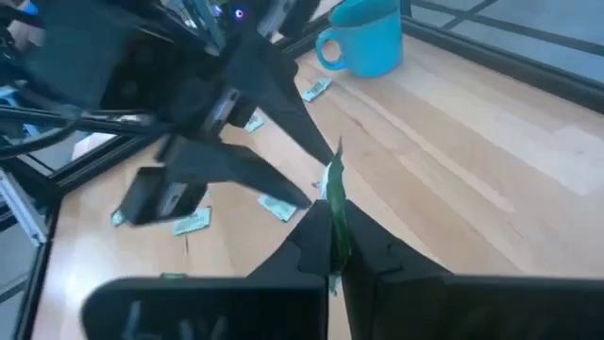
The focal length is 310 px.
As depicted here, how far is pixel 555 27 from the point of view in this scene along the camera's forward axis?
5.424ft

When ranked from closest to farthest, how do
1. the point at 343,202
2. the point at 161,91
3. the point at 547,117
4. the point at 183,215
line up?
the point at 343,202, the point at 161,91, the point at 183,215, the point at 547,117

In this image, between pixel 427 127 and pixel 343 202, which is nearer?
pixel 343 202

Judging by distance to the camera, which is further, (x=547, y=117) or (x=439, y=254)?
(x=547, y=117)

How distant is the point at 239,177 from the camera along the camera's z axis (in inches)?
7.01

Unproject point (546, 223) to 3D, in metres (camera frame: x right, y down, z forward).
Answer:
(0.222, 0.049, 0.275)

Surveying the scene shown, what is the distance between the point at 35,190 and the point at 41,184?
0.013 metres

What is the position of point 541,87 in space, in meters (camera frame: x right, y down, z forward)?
(0.294, -0.100, 0.373)

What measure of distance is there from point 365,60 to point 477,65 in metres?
0.160

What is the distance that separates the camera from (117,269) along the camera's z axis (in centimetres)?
41.9

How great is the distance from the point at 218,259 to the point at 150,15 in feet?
0.961

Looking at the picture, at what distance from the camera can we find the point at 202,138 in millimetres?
185

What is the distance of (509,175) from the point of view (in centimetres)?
31.7

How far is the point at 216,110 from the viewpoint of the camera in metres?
0.193

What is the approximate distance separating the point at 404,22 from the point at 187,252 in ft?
1.713

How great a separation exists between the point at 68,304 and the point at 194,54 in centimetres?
42.2

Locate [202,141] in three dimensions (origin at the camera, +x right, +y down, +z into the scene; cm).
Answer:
(-5.8, -1.6, 18.0)

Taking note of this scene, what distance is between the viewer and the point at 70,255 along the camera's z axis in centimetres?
47.3

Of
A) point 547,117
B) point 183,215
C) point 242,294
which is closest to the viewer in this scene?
point 242,294

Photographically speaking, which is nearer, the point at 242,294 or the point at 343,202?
the point at 242,294

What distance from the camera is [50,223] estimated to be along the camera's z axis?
53.9 centimetres

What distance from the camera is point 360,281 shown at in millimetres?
73

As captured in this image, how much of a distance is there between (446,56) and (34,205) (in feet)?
2.454
